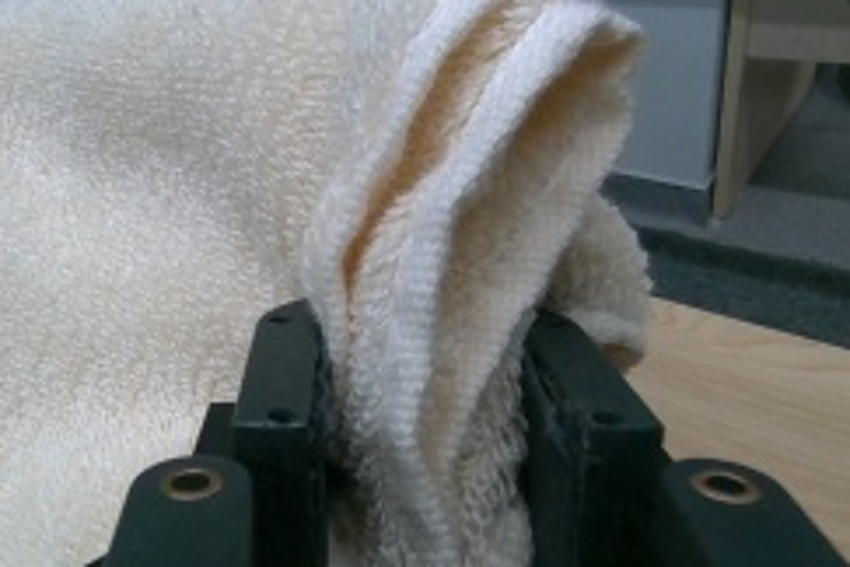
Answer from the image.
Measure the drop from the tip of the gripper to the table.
24.6 centimetres
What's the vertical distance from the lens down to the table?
32.2 centimetres
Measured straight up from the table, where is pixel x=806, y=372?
0.0 centimetres
